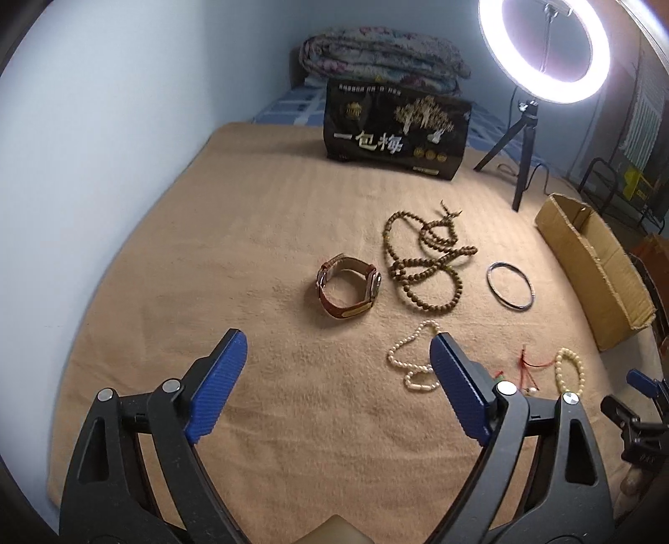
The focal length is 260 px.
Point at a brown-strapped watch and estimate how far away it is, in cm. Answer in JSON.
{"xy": [342, 261], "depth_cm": 24.4}
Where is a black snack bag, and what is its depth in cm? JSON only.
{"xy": [412, 129], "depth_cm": 35.6}
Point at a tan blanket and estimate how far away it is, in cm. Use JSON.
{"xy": [321, 431], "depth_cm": 15.9}
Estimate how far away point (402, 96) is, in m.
0.32
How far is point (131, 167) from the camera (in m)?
0.26
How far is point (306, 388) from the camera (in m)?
0.18
